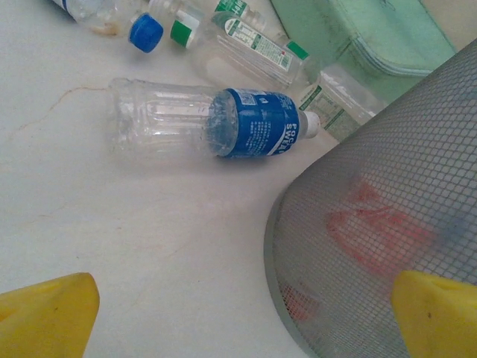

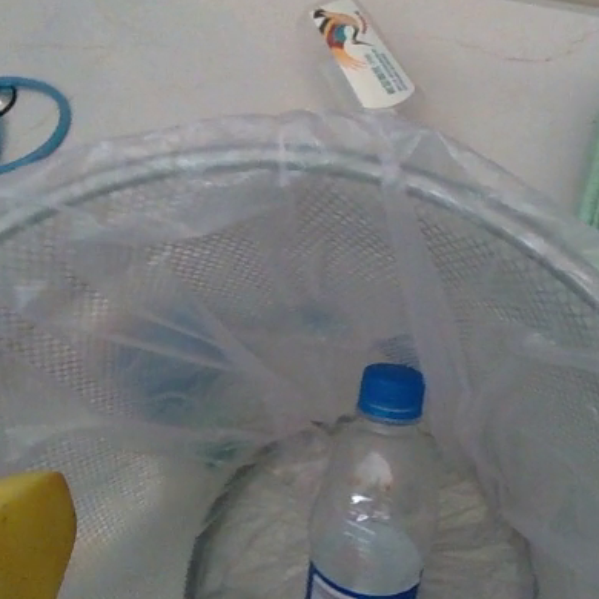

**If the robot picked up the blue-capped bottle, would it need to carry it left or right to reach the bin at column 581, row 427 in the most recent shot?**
right

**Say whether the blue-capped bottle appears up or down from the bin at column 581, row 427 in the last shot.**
down

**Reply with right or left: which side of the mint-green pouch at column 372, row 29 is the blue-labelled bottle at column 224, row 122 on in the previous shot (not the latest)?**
left

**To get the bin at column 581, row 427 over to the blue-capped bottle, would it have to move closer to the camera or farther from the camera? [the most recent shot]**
farther

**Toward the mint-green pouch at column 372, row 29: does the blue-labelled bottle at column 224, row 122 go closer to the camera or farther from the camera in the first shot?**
farther

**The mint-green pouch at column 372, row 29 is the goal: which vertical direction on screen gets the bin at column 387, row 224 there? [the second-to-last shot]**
up

